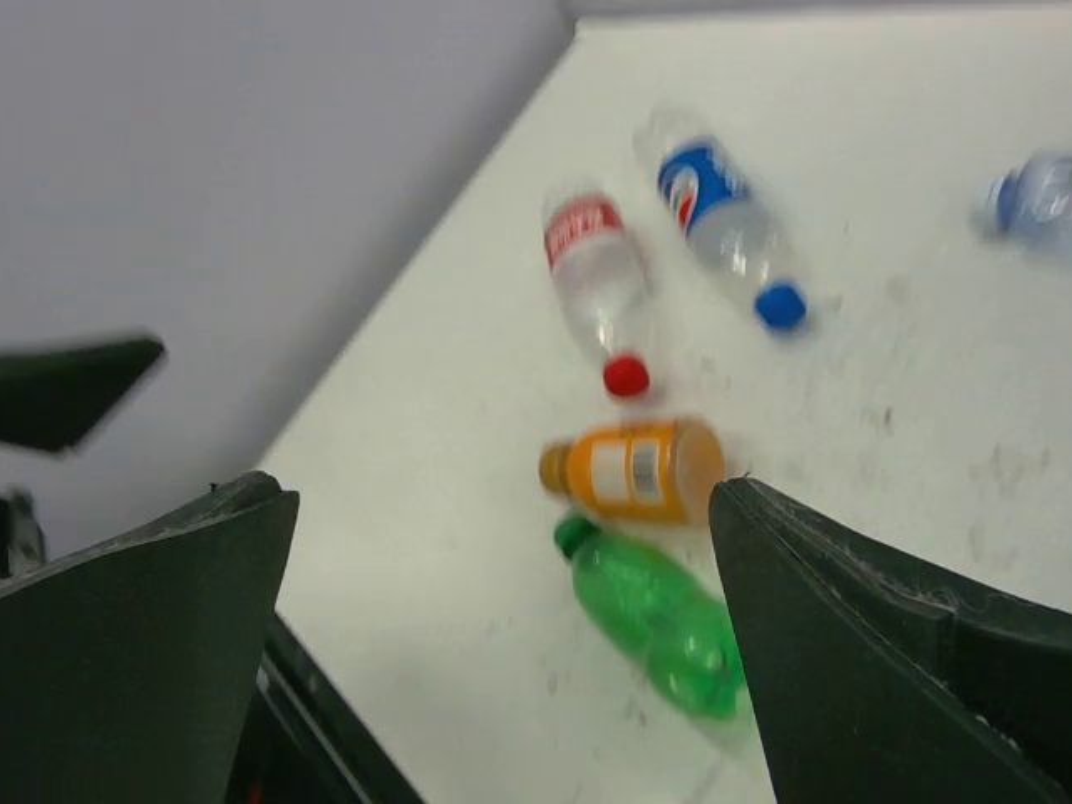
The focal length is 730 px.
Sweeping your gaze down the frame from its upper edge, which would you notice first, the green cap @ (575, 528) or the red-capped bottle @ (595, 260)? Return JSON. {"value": "the red-capped bottle"}
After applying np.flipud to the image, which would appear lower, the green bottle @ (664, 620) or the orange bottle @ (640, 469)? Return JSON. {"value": "the orange bottle"}
